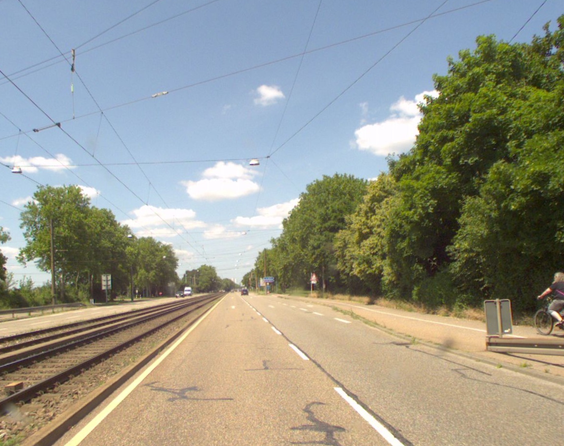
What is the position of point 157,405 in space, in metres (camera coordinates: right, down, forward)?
(-1.77, 2.52, 6.21)

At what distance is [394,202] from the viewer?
38695 mm

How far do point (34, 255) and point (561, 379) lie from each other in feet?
216

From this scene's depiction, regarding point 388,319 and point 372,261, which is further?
point 372,261

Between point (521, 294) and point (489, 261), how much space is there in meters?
1.91

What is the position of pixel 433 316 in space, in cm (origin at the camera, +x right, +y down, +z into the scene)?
(690, 437, 2251)

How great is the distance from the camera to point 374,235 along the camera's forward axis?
4102cm

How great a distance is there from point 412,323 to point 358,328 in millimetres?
2261

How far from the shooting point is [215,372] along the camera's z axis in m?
8.85

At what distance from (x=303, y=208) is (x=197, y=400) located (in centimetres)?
6762

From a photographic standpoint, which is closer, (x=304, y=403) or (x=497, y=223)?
(x=304, y=403)

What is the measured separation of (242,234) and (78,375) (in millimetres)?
48920

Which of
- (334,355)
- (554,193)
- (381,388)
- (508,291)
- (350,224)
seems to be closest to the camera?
(381,388)

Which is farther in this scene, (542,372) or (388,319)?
(388,319)

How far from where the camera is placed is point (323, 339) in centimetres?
1479

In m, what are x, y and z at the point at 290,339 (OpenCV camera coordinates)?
(0.20, 3.71, 15.06)

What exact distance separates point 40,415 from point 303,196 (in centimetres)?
6944

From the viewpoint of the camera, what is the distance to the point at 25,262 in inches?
2429

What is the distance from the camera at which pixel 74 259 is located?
63.5 m

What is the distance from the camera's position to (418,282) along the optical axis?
1082 inches

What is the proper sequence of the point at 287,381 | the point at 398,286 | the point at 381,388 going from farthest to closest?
the point at 398,286 > the point at 287,381 > the point at 381,388

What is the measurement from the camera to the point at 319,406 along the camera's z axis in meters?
6.21

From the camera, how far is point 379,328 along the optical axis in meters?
17.9
